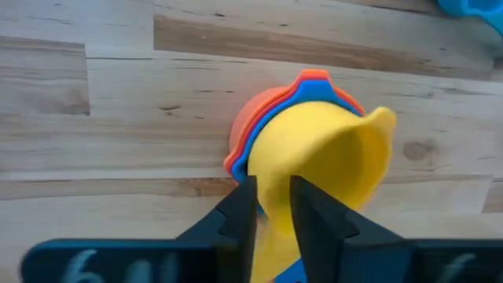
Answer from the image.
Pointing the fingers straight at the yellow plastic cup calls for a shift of 1.8 cm right and 1.8 cm up.
